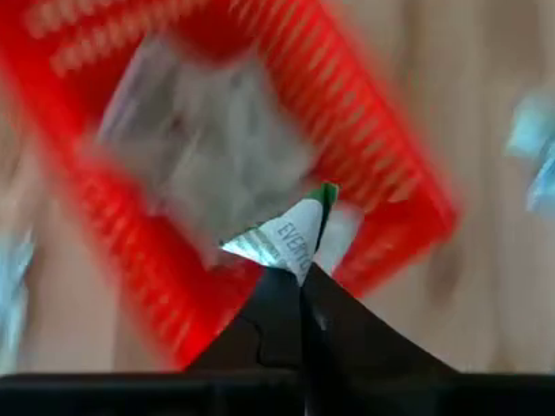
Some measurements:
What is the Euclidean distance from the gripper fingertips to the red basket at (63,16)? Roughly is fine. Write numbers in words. fourteen centimetres
